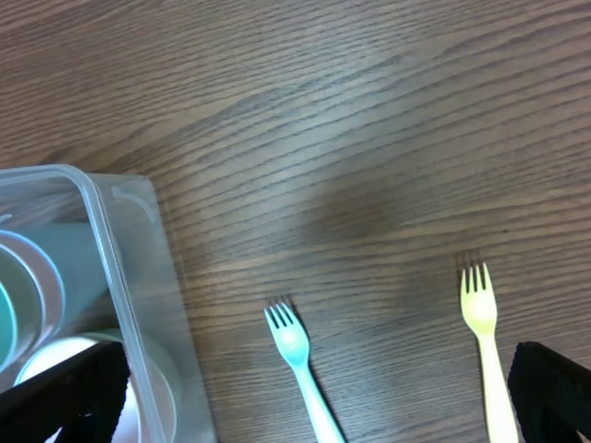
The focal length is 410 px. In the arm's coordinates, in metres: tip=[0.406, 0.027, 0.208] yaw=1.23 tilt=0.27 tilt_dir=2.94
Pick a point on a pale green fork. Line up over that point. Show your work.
Pale green fork: at (478, 299)
Where the gripper would land: (325, 219)
Error right in the picture ≈ 0.115 m
Error up in the picture ≈ -0.058 m
Picture right, in the arm's axes = (cos(yaw), sin(yaw)) = (cos(1.23), sin(1.23)) = (0.334, 0.942)
Picture up, in the arm's axes = (-sin(yaw), cos(yaw)) = (-0.942, 0.334)
Move = error right × picture right + error up × picture up = 0.115 × (0.334, 0.942) + (-0.058) × (-0.942, 0.334) = (0.093, 0.089) m
Goal = tip + move = (0.406, 0.027) + (0.093, 0.089) = (0.499, 0.116) m
Length of the move = √(0.093² + 0.089²) = 0.129 m
Lined up before moving (within 0.02 m)? 0.129 ≥ 0.02, so no
